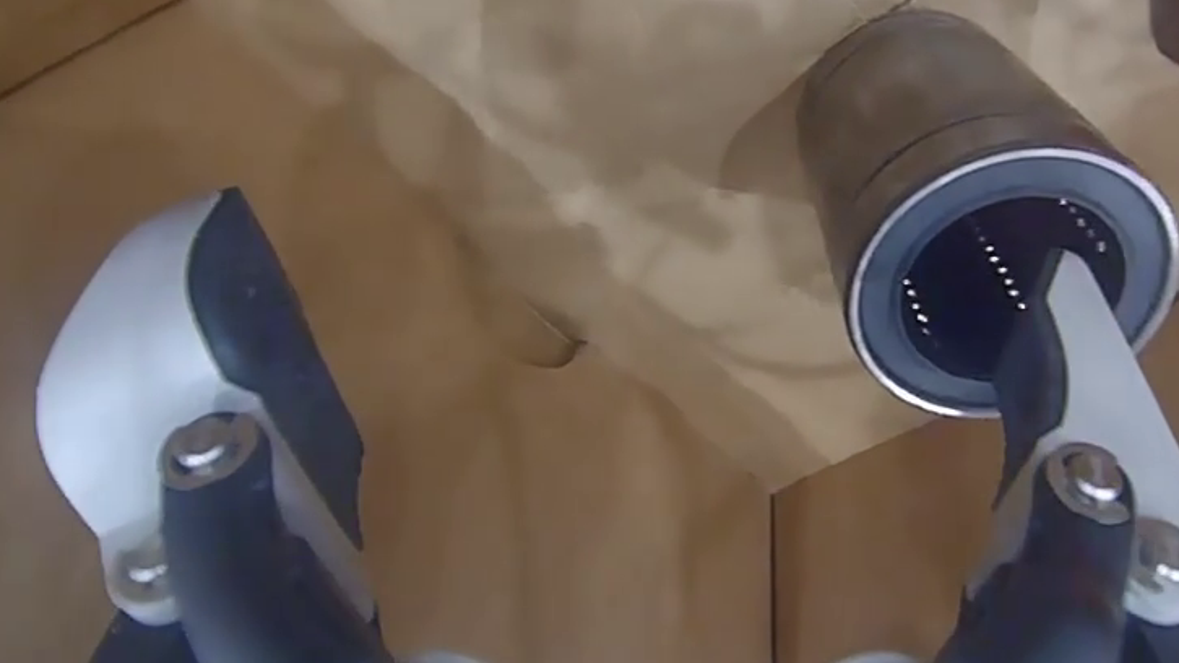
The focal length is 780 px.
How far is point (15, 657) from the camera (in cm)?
9.4
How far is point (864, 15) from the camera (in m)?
0.168
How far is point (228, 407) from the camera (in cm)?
8.7
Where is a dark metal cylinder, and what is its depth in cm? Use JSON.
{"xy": [954, 174], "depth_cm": 11.4}
